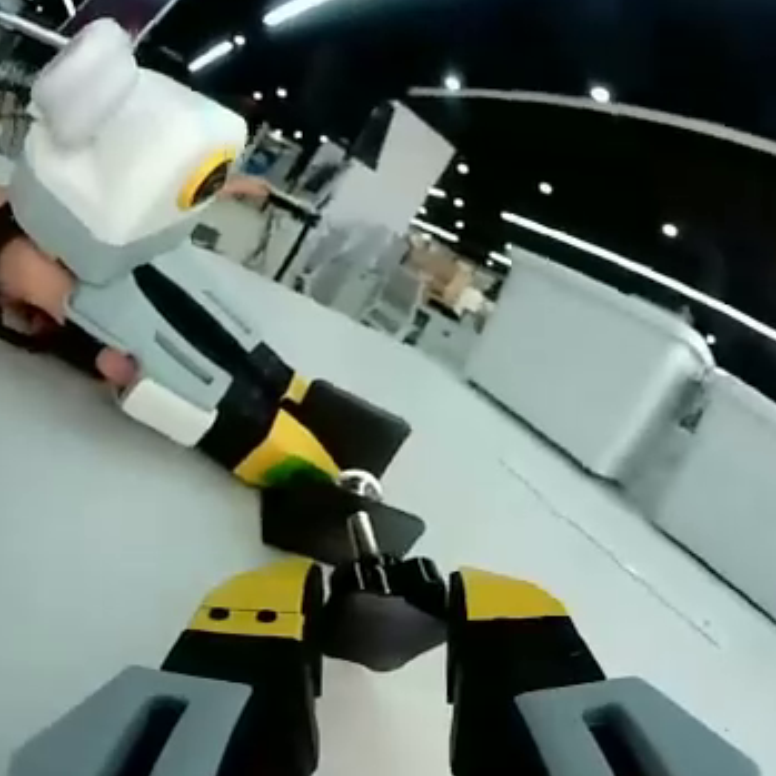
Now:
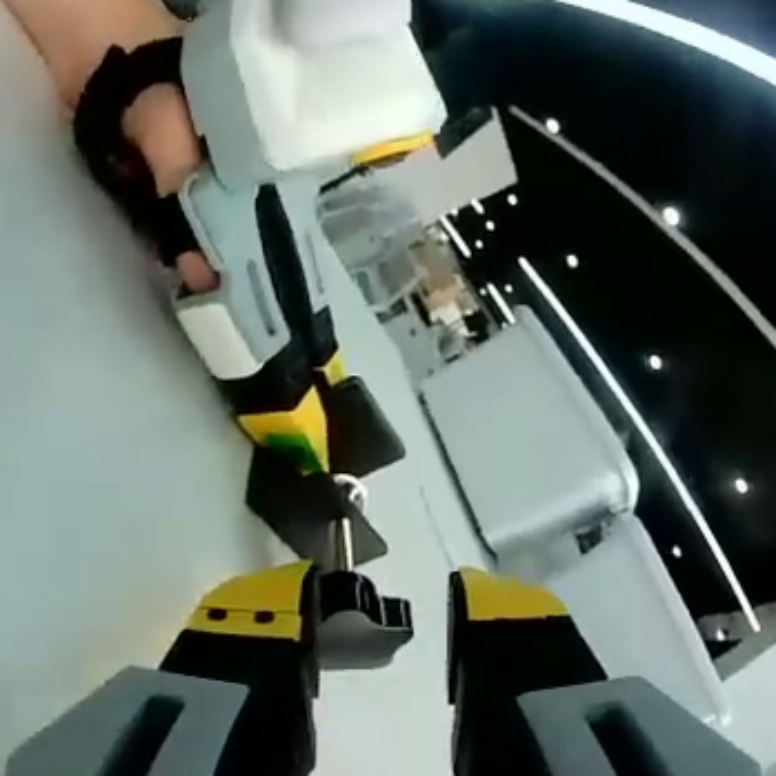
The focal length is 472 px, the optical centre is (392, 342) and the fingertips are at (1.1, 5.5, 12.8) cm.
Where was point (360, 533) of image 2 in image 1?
[384, 519]
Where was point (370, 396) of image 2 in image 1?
[343, 391]
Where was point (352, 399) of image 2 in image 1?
[326, 402]
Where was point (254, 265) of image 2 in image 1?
[162, 335]
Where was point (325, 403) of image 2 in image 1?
[304, 420]
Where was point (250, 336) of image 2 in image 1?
[189, 394]
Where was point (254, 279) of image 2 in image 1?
[168, 345]
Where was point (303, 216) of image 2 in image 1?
[194, 279]
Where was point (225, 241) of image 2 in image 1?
[119, 326]
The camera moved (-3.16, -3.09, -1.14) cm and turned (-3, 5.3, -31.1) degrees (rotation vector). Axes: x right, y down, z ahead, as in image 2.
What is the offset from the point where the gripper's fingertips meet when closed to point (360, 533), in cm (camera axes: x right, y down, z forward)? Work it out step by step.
Match in image 1: (384, 519)
Lens distortion: small
Corrected for the turn = (384, 519) rotated by (3, -5.3, 31.1) degrees = (259, 454)
Shift in x = 259 − 360 = -101 px
Pixels from centre = 259 − 392 = -133 px
Depth = (focal length × move right − pixels from centre × move ahead) / shift = (472 × (-3.16) − (-133) × (-1.14)) / (-101) = (-1491.52 − 151.62) / (-101) = -1643.14 / (-101) = 16.3 cm
Right of the camera ≈ -1.2 cm
Down from the camera ≈ 7.0 cm
Offset = (right, down, depth) − fingertips = (-1.2, 7.0, 16.3) − (1.1, 5.5, 12.8) = (-2.3, 1.5, 3.5) cm
Between the fingers? no
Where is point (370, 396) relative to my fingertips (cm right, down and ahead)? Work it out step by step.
Match in image 1: (343, 391)
Lens distortion: small
Corrected for the turn = (343, 391) rotated by (3, -5.3, 31.1) degrees = (289, 323)
Shift in x = 289 − 370 = -81 px
Pixels from centre = 289 − 392 = -103 px
Depth = (focal length × move right − pixels from centre × move ahead) / shift = (472 × (-3.16) − (-103) × (-1.14)) / (-81) = (-1491.52 − 117.42) / (-81) = -1608.94 / (-81) = 19.9 cm
Right of the camera = (x − centre x) × depth / focal length = (370 − 392) × 19.9 / 472 = -0.9 cm
Down from the camera = (y − centre y) × depth / focal length = (396 − 342) × 19.9 / 472 = 2.3 cm
Offset = (right, down, depth) − fingertips = (-0.9, 2.3, 19.9) − (1.1, 5.5, 12.8) = (-2.0, -3.2, 7.1) cm
Between the fingers? no
